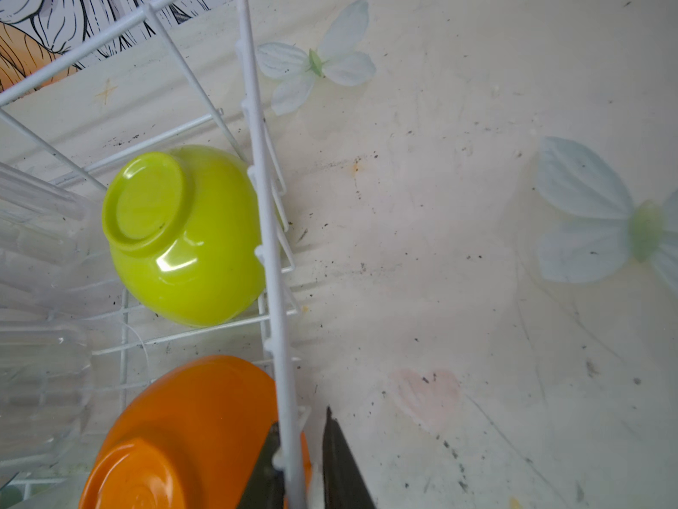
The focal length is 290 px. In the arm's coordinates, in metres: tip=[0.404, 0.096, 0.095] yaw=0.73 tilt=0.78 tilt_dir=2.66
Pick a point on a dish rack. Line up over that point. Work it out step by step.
Dish rack: pixel (287, 464)
Where the gripper would land: (348, 398)
Gap right in the image ≈ 0.005 m, ignoring height (the point only appears left of the landing spot because of the viewpoint)
Gap up in the image ≈ 0.000 m
Image right, in the arm's axes = (cos(yaw), sin(yaw)) = (cos(0.73), sin(0.73)) = (0.745, 0.667)
Image up, in the arm's axes = (-sin(yaw), cos(yaw)) = (-0.667, 0.745)
Move = gap right × image right + gap up × image up = 0.005 × (0.745, 0.667) + 0.000 × (-0.667, 0.745) = (0.004, 0.003) m
Target = tip + move = (0.404, 0.096) + (0.004, 0.003) = (0.408, 0.099) m
Distance to move = √(0.004² + 0.003²) = 0.005 m
Lined up before moving (within 0.02 m)? 0.005 < 0.02, so yes
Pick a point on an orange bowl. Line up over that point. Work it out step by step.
Orange bowl: pixel (176, 460)
Where the gripper would land: (348, 398)
Gap right in the image ≈ -0.047 m
Gap up in the image ≈ -0.010 m
Image right, in the arm's axes = (cos(yaw), sin(yaw)) = (cos(0.73), sin(0.73)) = (0.745, 0.667)
Image up, in the arm's axes = (-sin(yaw), cos(yaw)) = (-0.667, 0.745)
Move = gap right × image right + gap up × image up = -0.047 × (0.745, 0.667) + (-0.010) × (-0.667, 0.745) = (-0.028, -0.039) m
Target = tip + move = (0.404, 0.096) + (-0.028, -0.039) = (0.376, 0.057) m
Distance to move = √((-0.028)² + (-0.039)²) = 0.048 m
Lined up before moving (within 0.02 m)? 0.048 ≥ 0.02, so no
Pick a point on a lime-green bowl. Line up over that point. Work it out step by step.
Lime-green bowl: pixel (181, 224)
Where the gripper would land: (348, 398)
Gap right in the image ≈ -0.059 m
Gap up in the image ≈ 0.078 m
Image right, in the arm's axes = (cos(yaw), sin(yaw)) = (cos(0.73), sin(0.73)) = (0.745, 0.667)
Image up, in the arm's axes = (-sin(yaw), cos(yaw)) = (-0.667, 0.745)
Move = gap right × image right + gap up × image up = -0.059 × (0.745, 0.667) + 0.078 × (-0.667, 0.745) = (-0.096, 0.019) m
Target = tip + move = (0.404, 0.096) + (-0.096, 0.019) = (0.308, 0.115) m
Distance to move = √((-0.096)² + 0.019²) = 0.098 m
Lined up before moving (within 0.02 m)? 0.098 ≥ 0.02, so no
